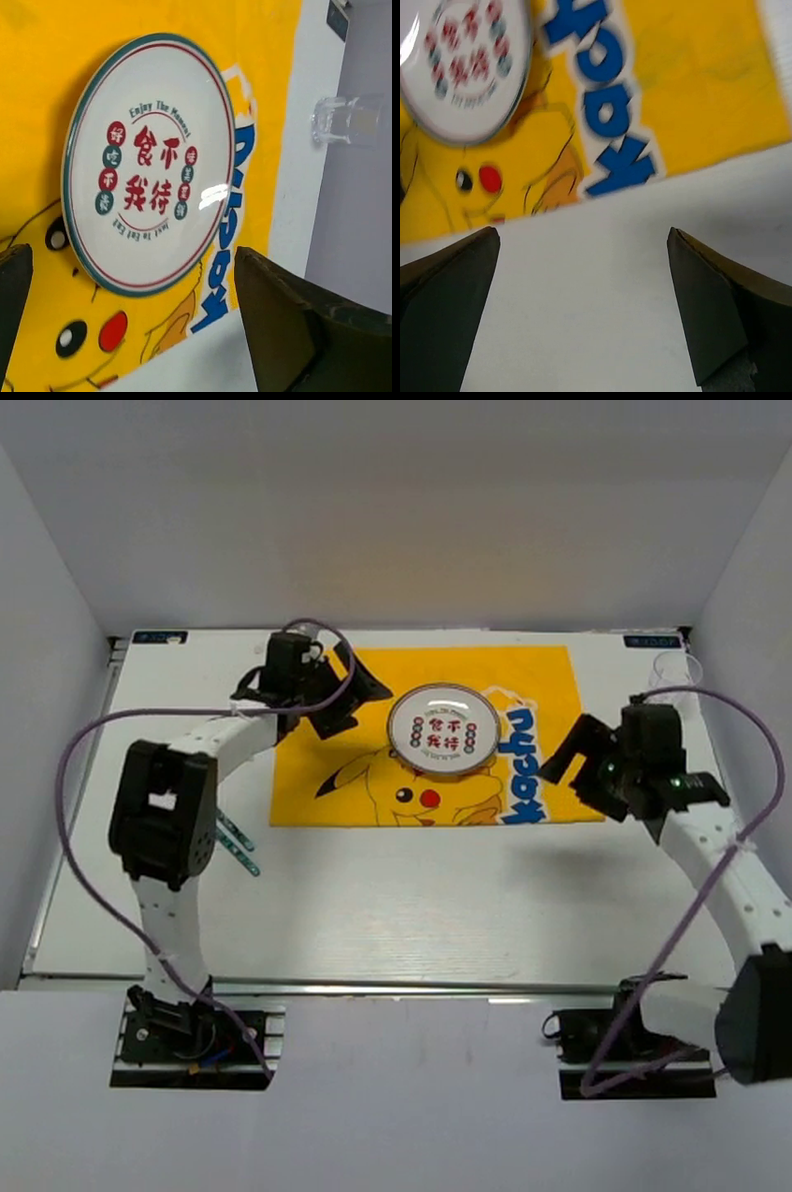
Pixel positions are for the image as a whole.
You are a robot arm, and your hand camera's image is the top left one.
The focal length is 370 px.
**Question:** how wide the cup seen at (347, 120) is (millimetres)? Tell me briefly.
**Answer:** The true width of the cup seen at (347, 120) is 90 mm.

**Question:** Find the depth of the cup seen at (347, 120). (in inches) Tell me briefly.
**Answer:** Looking through the camera, the cup seen at (347, 120) is about 21 in away.

